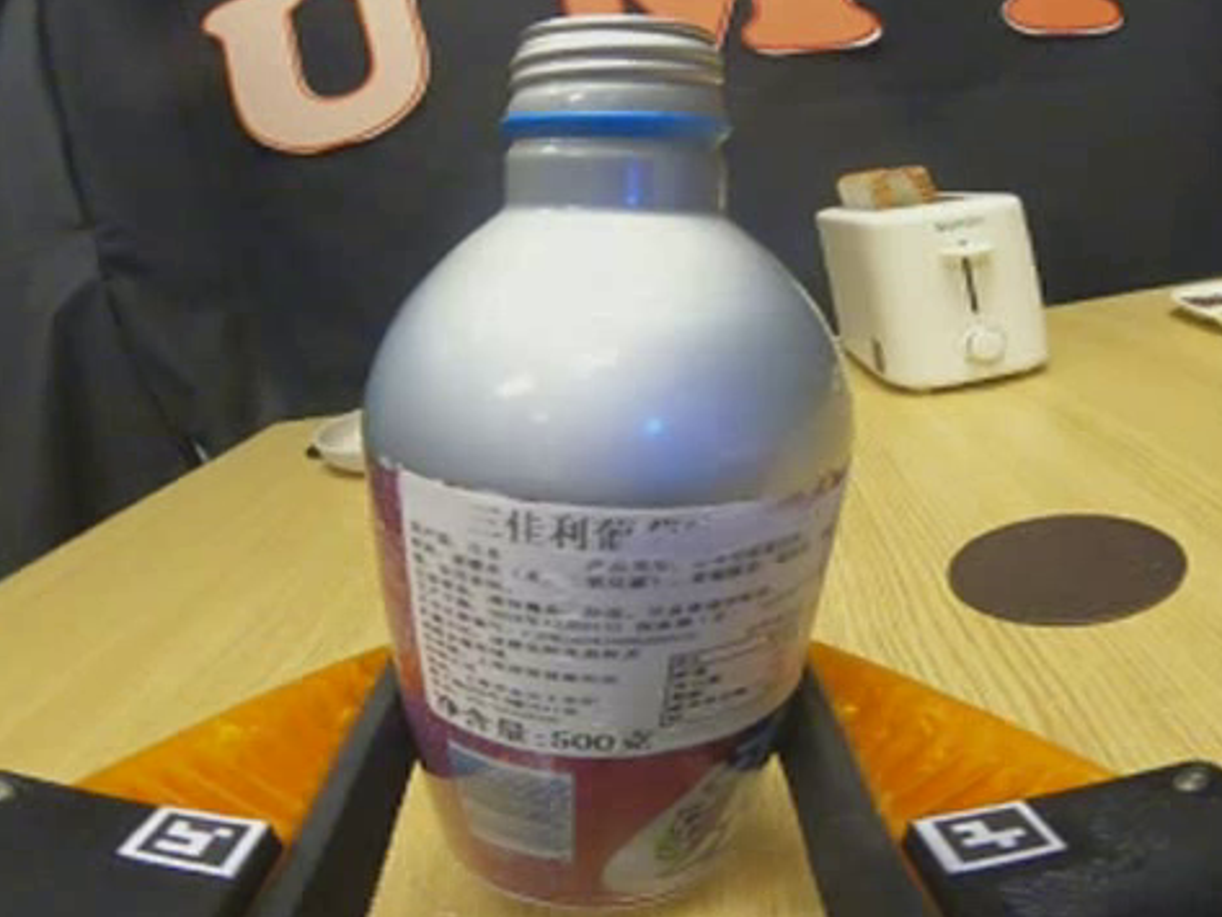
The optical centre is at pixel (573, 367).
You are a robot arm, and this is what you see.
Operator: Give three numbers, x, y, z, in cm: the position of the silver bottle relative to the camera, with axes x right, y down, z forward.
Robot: 0.3, 1.5, 9.1
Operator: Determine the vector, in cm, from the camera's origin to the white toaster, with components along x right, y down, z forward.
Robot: 26.2, -6.4, 57.1
